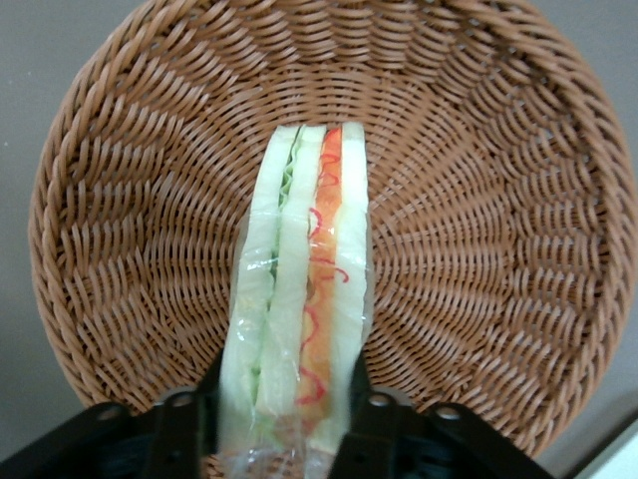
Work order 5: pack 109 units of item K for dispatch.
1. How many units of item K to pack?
The work order says to pack 109 units.
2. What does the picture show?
A black gripper is at a plastic-wrapped sandwich over a round brown woven basket on a grey surface.
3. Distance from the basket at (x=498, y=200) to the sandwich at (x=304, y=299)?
14.5 cm
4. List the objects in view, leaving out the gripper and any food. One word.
Basket
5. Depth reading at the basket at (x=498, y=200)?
22.3 cm
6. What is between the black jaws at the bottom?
A wrapped sandwich
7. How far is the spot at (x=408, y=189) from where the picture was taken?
21.8 cm
